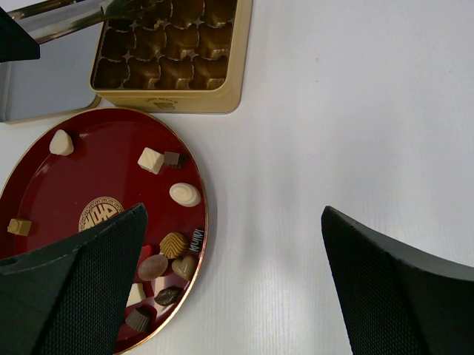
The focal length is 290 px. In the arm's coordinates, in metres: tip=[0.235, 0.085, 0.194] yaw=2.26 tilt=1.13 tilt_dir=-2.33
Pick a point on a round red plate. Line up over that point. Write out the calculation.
Round red plate: at (49, 188)
Going straight down, the gripper lands at: (276, 231)
Gap right in the image ≈ -0.313 m
Gap up in the image ≈ 0.059 m
Image right, in the arm's axes = (cos(yaw), sin(yaw)) = (cos(2.26), sin(2.26)) = (-0.636, 0.772)
Image up, in the arm's axes = (-sin(yaw), cos(yaw)) = (-0.772, -0.636)
Move = gap right × image right + gap up × image up = -0.313 × (-0.636, 0.772) + 0.059 × (-0.772, -0.636) = (0.154, -0.279) m
Target = tip + move = (0.235, 0.085) + (0.154, -0.279) = (0.389, -0.194) m
Distance to move = √(0.154² + (-0.279)²) = 0.319 m
Lined up before moving (within 0.02 m)? 0.319 ≥ 0.02, so no
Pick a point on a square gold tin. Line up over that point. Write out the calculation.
Square gold tin: at (176, 59)
Going straight down, the gripper lands at: (276, 231)
Gap right in the image ≈ -0.110 m
Gap up in the image ≈ 0.203 m
Image right, in the arm's axes = (cos(yaw), sin(yaw)) = (cos(2.26), sin(2.26)) = (-0.636, 0.772)
Image up, in the arm's axes = (-sin(yaw), cos(yaw)) = (-0.772, -0.636)
Move = gap right × image right + gap up × image up = -0.110 × (-0.636, 0.772) + 0.203 × (-0.772, -0.636) = (-0.087, -0.214) m
Target = tip + move = (0.235, 0.085) + (-0.087, -0.214) = (0.148, -0.129) m
Distance to move = √((-0.087)² + (-0.214)²) = 0.231 m
Lined up before moving (within 0.02 m)? 0.231 ≥ 0.02, so no
